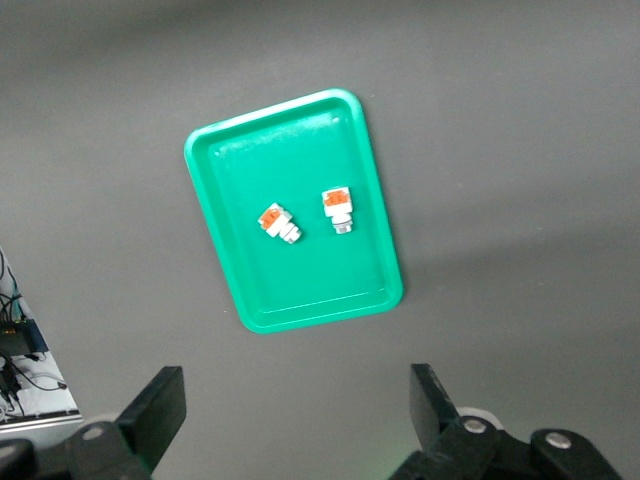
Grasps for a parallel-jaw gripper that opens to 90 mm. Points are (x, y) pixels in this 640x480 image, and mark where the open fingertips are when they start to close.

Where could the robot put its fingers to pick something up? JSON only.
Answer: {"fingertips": [[264, 201], [300, 244]]}

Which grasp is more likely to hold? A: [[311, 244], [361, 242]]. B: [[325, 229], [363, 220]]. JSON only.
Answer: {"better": "B", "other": "misses"}

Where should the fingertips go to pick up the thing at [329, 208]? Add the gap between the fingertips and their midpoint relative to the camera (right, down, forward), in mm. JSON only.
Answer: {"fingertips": [[321, 213], [359, 204]], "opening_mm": 58, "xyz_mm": [26, -52, 579]}

